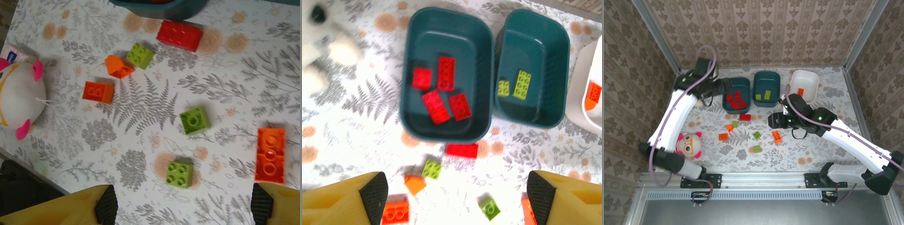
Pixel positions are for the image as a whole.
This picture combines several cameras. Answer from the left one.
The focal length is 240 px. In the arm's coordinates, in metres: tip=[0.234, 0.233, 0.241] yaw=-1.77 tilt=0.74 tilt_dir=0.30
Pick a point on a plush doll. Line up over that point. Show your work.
Plush doll: at (11, 99)
Going straight down, the gripper lands at: (255, 164)
Gap right in the image ≈ -0.378 m
Gap up in the image ≈ 0.110 m
Image right, in the arm's axes = (cos(yaw), sin(yaw)) = (cos(-1.77), sin(-1.77)) = (-0.198, -0.980)
Image up, in the arm's axes = (-sin(yaw), cos(yaw)) = (0.980, -0.198)
Move = gap right × image right + gap up × image up = -0.378 × (-0.198, -0.980) + 0.110 × (0.980, -0.198) = (0.183, 0.349) m
New position = tip + move = (0.234, 0.233) + (0.183, 0.349) = (0.417, 0.582) m
Length of the move = √(0.183² + 0.349²) = 0.394 m
Lined up already (within 0.02 m)? 0.394 ≥ 0.02, so no
